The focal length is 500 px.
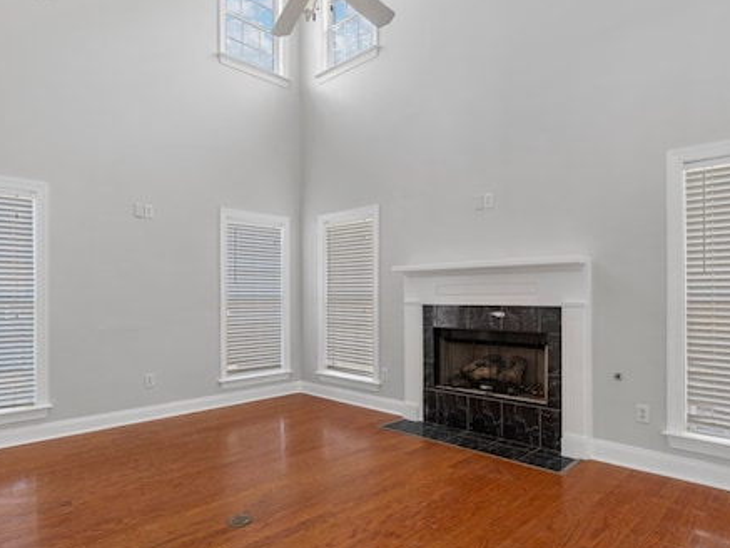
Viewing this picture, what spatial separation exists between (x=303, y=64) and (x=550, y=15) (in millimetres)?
3100

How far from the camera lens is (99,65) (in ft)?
14.8

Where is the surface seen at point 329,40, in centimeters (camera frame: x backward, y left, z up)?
(-596, 43, 271)

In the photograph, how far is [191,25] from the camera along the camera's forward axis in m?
5.22

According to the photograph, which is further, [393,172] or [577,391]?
[393,172]

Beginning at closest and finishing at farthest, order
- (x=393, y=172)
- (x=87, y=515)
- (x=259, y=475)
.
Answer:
1. (x=87, y=515)
2. (x=259, y=475)
3. (x=393, y=172)

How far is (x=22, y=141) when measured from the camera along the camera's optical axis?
159 inches

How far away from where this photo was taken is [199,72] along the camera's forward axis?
5.28 m

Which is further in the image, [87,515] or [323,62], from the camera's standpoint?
[323,62]

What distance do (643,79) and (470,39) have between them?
1594 mm

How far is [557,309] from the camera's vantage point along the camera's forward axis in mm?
3967

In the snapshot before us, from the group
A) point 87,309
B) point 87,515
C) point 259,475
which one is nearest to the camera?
point 87,515

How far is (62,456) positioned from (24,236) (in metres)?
1.85

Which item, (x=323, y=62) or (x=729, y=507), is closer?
(x=729, y=507)

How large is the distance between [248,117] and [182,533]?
447 cm

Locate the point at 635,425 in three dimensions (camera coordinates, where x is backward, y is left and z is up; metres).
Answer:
(-3.61, -1.91, -1.08)

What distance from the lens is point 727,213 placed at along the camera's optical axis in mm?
3294

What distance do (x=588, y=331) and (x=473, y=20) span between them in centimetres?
290

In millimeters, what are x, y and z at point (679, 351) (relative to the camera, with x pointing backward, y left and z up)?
(-3428, -2087, -525)

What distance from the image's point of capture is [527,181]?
4260 mm

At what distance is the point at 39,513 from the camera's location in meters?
2.71

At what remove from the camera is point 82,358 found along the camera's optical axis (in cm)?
433

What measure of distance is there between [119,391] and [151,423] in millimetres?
426
